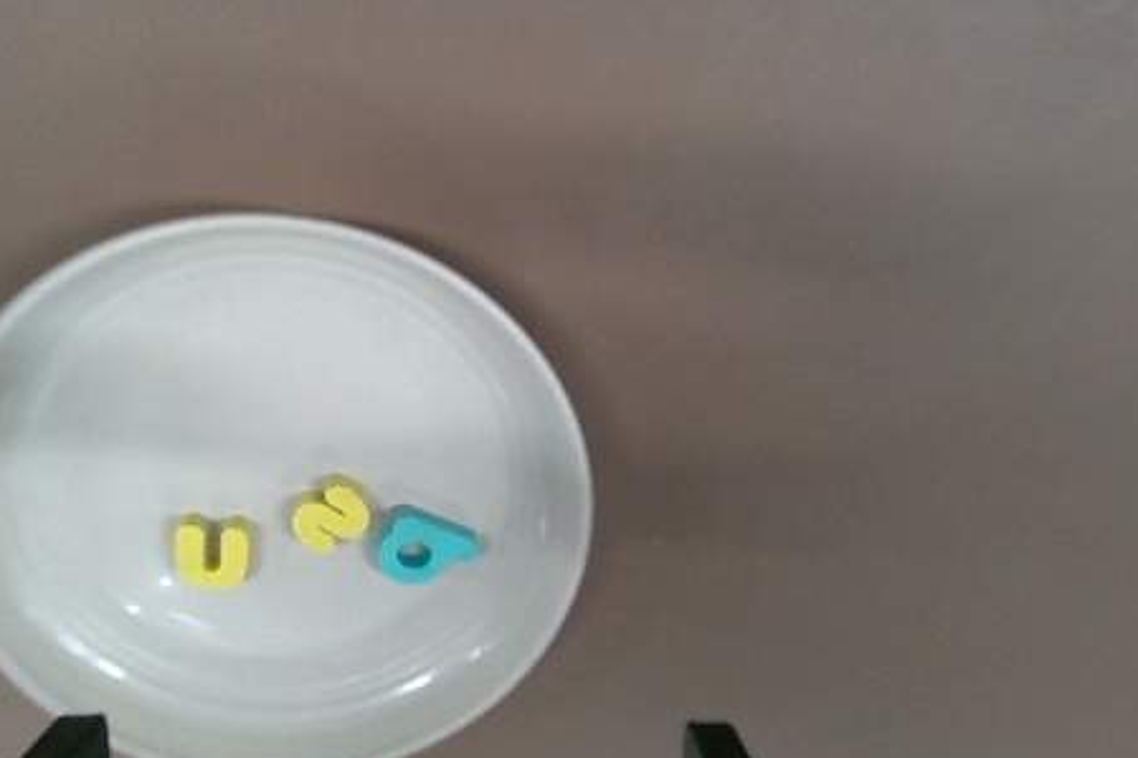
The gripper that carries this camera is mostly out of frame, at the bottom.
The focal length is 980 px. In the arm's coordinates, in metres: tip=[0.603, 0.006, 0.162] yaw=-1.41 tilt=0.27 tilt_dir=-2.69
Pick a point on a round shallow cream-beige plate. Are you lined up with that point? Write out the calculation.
Round shallow cream-beige plate: pixel (262, 495)
Where the gripper would land: (390, 397)
Offset right in the image ~ -0.043 m
Offset up in the image ~ -0.034 m
Image right, in the arm's axes = (cos(yaw), sin(yaw)) = (cos(-1.41), sin(-1.41)) = (0.160, -0.987)
Image up, in the arm's axes = (-sin(yaw), cos(yaw)) = (0.987, 0.160)
Move = offset right * image right + offset up * image up = -0.043 * (0.160, -0.987) + (-0.034) * (0.987, 0.160) = (-0.040, 0.037) m
Goal = tip + move = (0.603, 0.006) + (-0.040, 0.037) = (0.563, 0.043) m
Distance to move = sqrt((-0.040)**2 + 0.037**2) = 0.054 m
Lined up (within 0.02 m)? 0.054 >= 0.02, so no
